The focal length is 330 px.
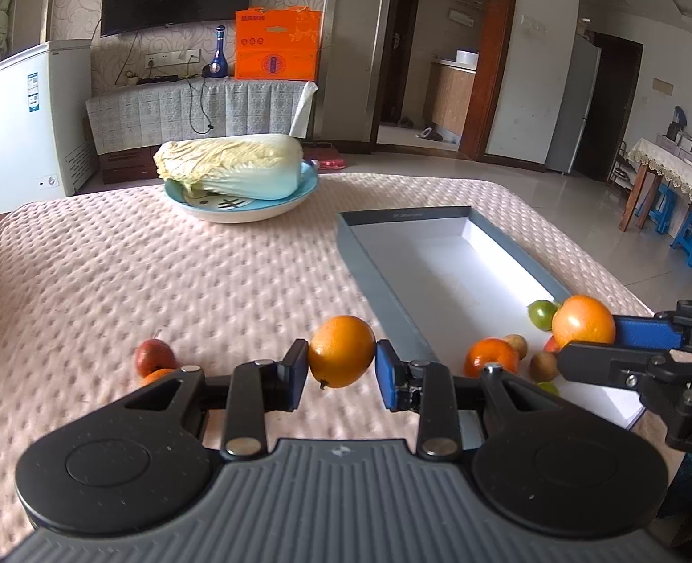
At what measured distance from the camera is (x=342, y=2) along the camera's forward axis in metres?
1.470

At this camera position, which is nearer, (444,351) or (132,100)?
(444,351)

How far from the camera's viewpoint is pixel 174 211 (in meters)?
0.376

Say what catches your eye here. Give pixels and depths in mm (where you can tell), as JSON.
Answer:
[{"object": "red fruit", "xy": [154, 356], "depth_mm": 185}, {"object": "green fruit", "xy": [542, 313], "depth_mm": 268}, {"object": "blue plate", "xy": [241, 208]}, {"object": "cabbage", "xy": [230, 168], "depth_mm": 361}, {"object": "orange fruit", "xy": [493, 356]}, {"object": "grey box", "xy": [379, 297], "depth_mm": 259}]

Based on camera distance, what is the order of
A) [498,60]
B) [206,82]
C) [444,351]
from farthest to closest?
[498,60], [206,82], [444,351]

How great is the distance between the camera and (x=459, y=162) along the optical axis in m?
2.405

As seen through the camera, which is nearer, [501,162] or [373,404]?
[373,404]

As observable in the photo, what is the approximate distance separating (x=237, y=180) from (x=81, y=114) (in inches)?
68.47

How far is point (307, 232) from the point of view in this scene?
0.369 metres

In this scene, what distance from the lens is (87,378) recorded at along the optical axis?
0.182 m

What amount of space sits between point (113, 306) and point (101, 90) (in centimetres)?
207.7

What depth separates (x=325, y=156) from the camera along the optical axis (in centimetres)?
184.0

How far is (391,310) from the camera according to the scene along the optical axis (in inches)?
9.54

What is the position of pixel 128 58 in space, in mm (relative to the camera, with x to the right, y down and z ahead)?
(-1301, -1319, 1320)

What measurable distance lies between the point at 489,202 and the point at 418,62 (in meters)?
3.210

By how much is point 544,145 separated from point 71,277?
336.8 cm

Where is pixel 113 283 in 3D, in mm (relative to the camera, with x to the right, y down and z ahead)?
(-222, 4, 263)

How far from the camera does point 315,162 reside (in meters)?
1.708
